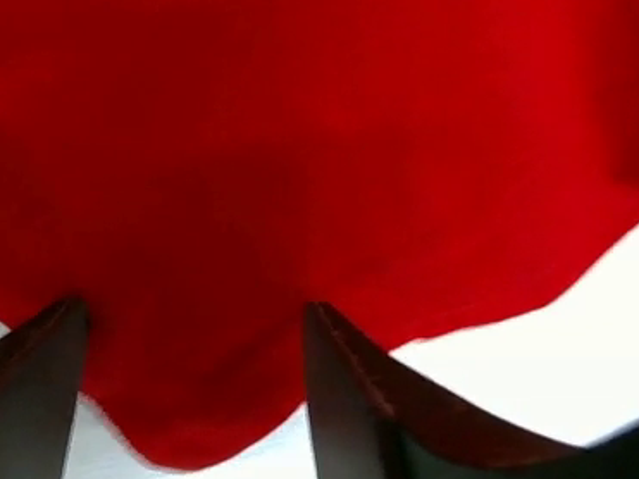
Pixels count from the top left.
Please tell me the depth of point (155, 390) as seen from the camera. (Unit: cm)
Seen from the camera, point (155, 390) lies at a depth of 16.6 centimeters.
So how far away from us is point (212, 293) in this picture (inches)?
The estimated depth of point (212, 293) from the camera is 6.2 inches.
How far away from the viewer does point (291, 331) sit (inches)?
From the lens, point (291, 331) is about 6.6 inches away.
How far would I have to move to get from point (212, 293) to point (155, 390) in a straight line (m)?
The distance separating point (212, 293) and point (155, 390) is roughly 0.031 meters.
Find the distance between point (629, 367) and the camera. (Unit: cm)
Point (629, 367) has a depth from the camera of 21.8 centimeters.
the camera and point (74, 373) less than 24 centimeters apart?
yes
